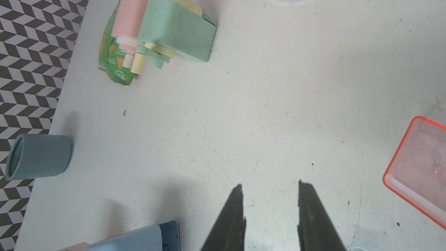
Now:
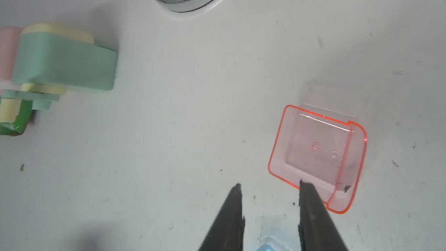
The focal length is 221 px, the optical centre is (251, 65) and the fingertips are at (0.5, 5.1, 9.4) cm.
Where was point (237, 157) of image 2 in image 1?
[333, 156]
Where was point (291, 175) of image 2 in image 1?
[405, 194]
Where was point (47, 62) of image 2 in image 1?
[169, 27]
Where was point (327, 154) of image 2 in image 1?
out of view
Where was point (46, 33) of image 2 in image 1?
[171, 1]
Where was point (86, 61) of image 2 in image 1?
[194, 31]
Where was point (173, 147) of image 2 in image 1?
[262, 129]
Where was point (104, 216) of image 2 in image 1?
[189, 174]
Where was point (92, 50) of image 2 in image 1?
[200, 22]
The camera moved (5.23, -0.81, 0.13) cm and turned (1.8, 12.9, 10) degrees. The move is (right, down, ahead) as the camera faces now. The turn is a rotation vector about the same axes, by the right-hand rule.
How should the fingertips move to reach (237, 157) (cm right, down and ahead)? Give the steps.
Match in image 1: (333, 156)
Lens distortion: small
Without the rotation = (333, 156) rotated by (-1.8, -12.9, -10) degrees = (295, 148)
Shift in x = 295 - 237 = 58 px
Pixels from centre = 295 - 251 = 44 px
Depth = (focal length * move right - pixels from centre * move ahead) / shift = (221 * 5.23 - 44 * 0.13) / 58 = (1155.83 - 5.72) / 58 = 1150.11 / 58 = 19.8 cm
Right of the camera: about -1.2 cm
Down from the camera: about 7.7 cm
Offset = (right, down, depth) - fingertips = (-1.2, 7.7, 19.8) - (0.5, 5.1, 9.4) = (-1.7, 2.6, 10.4) cm
Between the fingers? no
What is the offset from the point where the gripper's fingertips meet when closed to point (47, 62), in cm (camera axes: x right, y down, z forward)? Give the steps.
Match in image 1: (169, 27)
Lens distortion: small
Without the rotation = (169, 27) rotated by (-1.8, -12.9, -10) degrees = (101, 51)
Shift in x = 101 - 47 = 54 px
Pixels from centre = 101 - 251 = -150 px
Depth = (focal length * move right - pixels from centre * move ahead) / shift = (221 * 5.23 - (-150) * 0.13) / 54 = (1155.83 - (-19.5)) / 54 = 1175.33 / 54 = 21.8 cm
Right of the camera = (x - centre x) * depth / focal length = (47 - 251) * 21.8 / 221 = -20.1 cm
Down from the camera = (y - centre y) * depth / focal length = (62 - 65) * 21.8 / 221 = -0.3 cm
Offset = (right, down, depth) - fingertips = (-20.1, -0.3, 21.8) - (0.5, 5.1, 9.4) = (-20.6, -5.4, 12.4) cm
Between the fingers? no
